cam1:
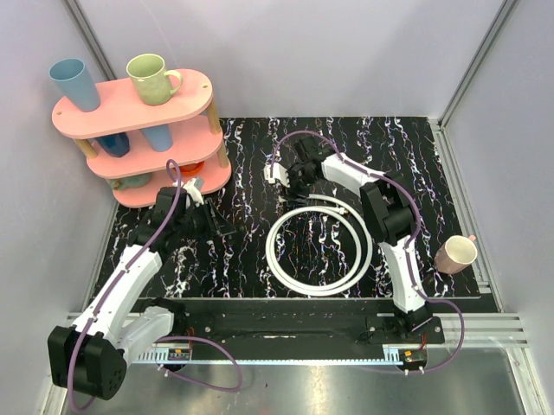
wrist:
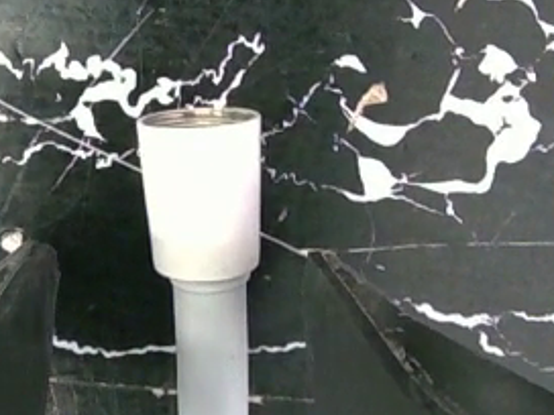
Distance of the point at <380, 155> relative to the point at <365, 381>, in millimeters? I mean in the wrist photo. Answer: 75
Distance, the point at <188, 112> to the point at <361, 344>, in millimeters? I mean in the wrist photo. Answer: 69
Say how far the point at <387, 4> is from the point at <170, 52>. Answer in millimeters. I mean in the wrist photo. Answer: 44
